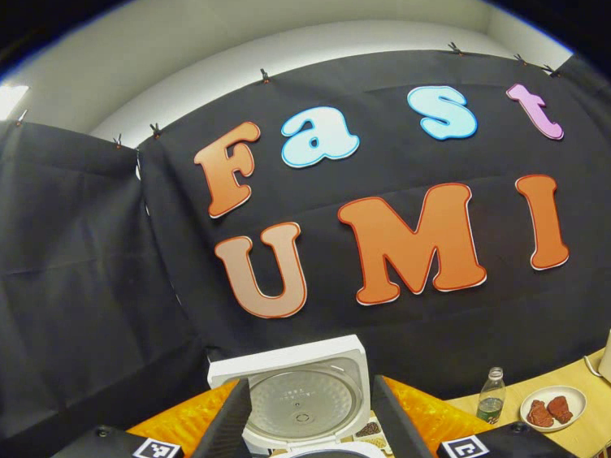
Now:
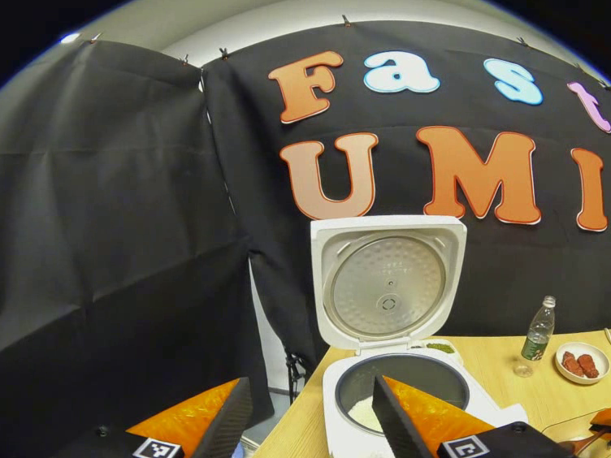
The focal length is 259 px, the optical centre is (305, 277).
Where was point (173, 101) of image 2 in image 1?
[109, 197]
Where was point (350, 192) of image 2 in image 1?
[283, 288]
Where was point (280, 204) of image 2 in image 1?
[226, 298]
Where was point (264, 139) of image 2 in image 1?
[200, 233]
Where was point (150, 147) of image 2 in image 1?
[91, 258]
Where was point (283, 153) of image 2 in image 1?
[217, 250]
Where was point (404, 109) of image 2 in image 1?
[324, 184]
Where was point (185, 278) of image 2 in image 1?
[144, 382]
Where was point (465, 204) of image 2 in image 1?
[399, 282]
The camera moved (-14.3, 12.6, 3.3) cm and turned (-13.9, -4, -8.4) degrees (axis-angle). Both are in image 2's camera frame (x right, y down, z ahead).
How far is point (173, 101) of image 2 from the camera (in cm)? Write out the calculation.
In image 1: (109, 197)
Lens distortion: too large to triangulate
Depth ≈ 65.0 cm
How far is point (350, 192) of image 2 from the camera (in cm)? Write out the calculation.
In image 1: (283, 288)
Lens distortion: too large to triangulate
Depth ≈ 76.1 cm
